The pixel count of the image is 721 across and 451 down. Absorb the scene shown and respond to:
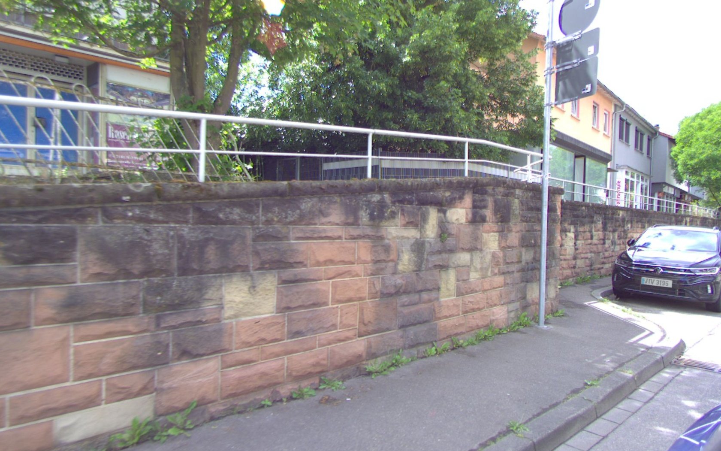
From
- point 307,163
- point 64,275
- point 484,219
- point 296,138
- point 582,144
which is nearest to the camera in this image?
point 64,275

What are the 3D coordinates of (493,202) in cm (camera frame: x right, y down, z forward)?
(158, -26, 507)

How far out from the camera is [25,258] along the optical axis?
6.86ft

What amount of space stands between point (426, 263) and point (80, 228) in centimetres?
294

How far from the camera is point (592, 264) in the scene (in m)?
10.6

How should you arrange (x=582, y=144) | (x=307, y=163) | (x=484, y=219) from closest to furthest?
(x=484, y=219), (x=307, y=163), (x=582, y=144)

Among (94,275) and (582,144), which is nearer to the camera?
(94,275)

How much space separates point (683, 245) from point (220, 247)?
9.58 m

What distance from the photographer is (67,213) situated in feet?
7.30

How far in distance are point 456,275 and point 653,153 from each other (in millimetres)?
32873

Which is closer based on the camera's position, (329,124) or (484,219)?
(329,124)

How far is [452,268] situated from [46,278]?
354 cm

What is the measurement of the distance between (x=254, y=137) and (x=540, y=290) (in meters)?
9.76

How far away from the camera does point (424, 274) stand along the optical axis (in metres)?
4.21

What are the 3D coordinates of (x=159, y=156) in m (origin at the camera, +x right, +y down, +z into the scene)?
(-2.31, -0.77, 4.85)

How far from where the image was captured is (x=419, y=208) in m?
4.13

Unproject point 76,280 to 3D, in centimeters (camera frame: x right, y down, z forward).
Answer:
(-152, 28, 225)

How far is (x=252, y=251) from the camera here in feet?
9.68

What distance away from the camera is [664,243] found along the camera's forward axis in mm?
9028

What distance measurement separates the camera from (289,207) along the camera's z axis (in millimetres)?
3161

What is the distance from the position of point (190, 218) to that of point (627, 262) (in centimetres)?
897

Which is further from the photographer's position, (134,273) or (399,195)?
(399,195)

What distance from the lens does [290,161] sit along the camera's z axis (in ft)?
47.6
